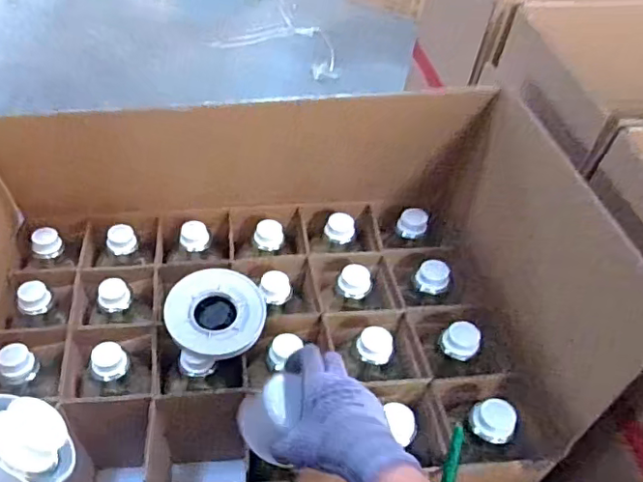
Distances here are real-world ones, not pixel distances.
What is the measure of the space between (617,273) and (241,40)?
173.5 centimetres

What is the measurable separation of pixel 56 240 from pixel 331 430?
52.5cm

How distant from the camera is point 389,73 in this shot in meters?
2.261

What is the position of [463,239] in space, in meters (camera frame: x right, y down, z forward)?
(0.187, 0.003, 0.818)

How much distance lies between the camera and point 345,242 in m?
0.858

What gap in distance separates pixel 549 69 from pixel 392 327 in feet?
1.216

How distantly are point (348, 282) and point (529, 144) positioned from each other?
26.5 centimetres

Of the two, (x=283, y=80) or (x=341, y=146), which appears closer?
(x=341, y=146)

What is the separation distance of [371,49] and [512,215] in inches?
67.25

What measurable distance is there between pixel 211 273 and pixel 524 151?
1.294 ft

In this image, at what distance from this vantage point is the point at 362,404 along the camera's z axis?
19.51 inches

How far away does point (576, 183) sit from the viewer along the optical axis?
0.628 metres

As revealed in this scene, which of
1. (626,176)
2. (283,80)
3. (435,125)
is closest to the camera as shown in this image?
(626,176)

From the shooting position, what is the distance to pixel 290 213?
35.02 inches

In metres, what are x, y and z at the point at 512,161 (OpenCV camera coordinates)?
(0.218, -0.087, 0.731)

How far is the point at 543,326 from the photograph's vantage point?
0.663 metres

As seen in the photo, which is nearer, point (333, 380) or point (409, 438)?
point (333, 380)

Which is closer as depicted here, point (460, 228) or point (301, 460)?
point (301, 460)

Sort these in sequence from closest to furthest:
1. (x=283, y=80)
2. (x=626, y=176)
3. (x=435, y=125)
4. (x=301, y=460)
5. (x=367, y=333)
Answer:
(x=301, y=460) → (x=626, y=176) → (x=367, y=333) → (x=435, y=125) → (x=283, y=80)

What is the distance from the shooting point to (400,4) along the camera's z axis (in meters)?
2.201

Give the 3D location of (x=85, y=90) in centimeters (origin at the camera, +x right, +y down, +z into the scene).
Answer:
(-83.1, -52.6, 191.4)

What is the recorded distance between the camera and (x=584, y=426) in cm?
58.9

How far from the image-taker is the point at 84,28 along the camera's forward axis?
2.109 m
